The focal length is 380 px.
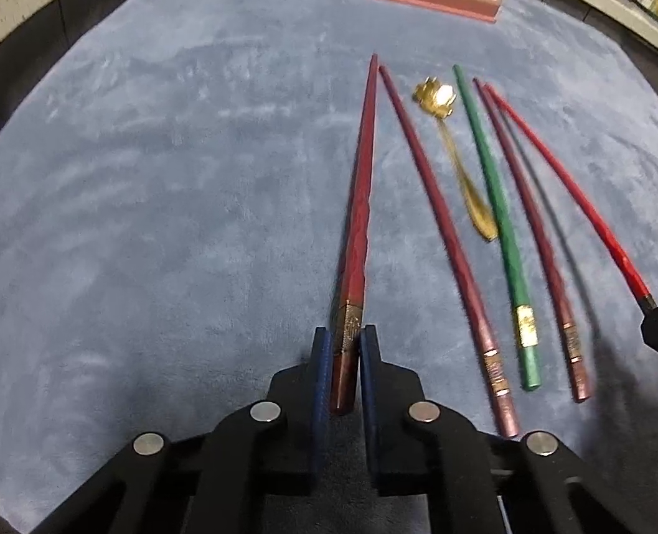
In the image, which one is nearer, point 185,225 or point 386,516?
point 386,516

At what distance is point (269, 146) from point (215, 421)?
0.447 ft

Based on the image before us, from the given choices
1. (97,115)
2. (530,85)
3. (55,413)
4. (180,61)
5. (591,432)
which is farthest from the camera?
(530,85)

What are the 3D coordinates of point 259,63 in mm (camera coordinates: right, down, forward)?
(-48, -135, 227)

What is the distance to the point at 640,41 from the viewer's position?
571mm

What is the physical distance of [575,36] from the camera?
1.275ft

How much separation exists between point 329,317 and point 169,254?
0.244 feet

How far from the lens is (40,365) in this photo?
125 mm

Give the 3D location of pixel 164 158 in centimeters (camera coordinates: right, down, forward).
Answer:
(-8.6, -5.5, 17.9)

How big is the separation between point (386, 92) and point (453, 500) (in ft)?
0.774

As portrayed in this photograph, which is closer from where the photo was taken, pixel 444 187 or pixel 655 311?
pixel 655 311

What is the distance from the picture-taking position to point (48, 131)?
0.584 ft

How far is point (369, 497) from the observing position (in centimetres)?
12.4

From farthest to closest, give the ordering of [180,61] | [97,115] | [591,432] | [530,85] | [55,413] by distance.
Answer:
[530,85], [180,61], [97,115], [591,432], [55,413]

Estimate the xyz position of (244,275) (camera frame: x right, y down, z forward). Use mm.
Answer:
(-35, 4, 158)

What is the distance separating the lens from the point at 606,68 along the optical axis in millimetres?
357

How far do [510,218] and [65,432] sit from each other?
24.0cm

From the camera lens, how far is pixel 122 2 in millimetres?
340

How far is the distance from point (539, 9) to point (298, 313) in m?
0.578

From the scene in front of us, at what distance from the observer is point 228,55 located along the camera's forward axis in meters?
0.228

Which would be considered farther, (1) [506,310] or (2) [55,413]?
(1) [506,310]

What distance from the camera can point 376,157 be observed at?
200 millimetres

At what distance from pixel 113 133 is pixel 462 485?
222 mm
